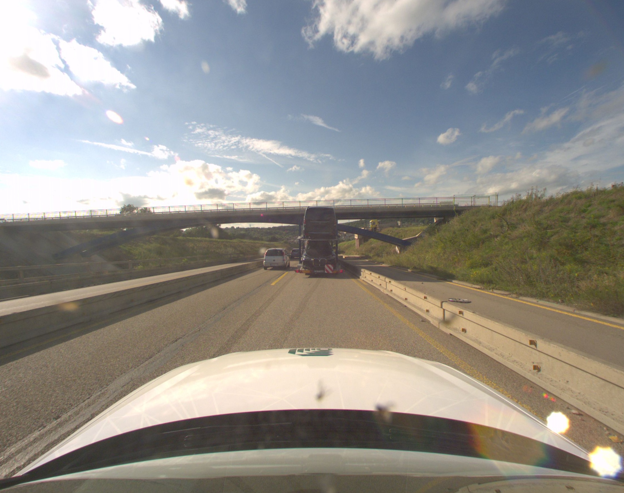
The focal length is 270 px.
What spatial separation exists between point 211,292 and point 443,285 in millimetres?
8909

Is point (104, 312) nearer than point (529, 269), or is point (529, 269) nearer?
point (104, 312)

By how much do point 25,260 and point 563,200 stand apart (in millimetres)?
63907

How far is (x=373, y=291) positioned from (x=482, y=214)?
1954cm

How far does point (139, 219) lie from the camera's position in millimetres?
40016

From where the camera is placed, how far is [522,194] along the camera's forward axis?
771 inches

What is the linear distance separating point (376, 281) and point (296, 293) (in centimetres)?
318

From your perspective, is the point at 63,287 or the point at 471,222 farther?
the point at 471,222

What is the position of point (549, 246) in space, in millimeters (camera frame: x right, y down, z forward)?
(9342, -19, 10786)

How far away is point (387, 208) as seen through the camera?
39.1 metres

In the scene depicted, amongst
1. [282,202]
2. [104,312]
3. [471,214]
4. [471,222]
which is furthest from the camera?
[282,202]

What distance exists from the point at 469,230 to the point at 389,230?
138 feet

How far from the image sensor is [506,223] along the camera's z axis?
1787 cm

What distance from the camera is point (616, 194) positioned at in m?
13.9

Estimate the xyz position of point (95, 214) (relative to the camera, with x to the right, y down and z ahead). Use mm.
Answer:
(-33111, -4858, 40394)

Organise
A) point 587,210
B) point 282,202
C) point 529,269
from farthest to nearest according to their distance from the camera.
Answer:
point 282,202, point 587,210, point 529,269

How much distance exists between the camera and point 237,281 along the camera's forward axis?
12809 millimetres

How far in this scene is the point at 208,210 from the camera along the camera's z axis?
139 ft

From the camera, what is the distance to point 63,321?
5135mm

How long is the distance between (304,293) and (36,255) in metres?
55.9

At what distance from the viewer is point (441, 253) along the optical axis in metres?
19.1

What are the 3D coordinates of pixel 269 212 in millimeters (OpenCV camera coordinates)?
(-6356, -4889, 39528)

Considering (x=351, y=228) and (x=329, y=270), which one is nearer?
(x=329, y=270)
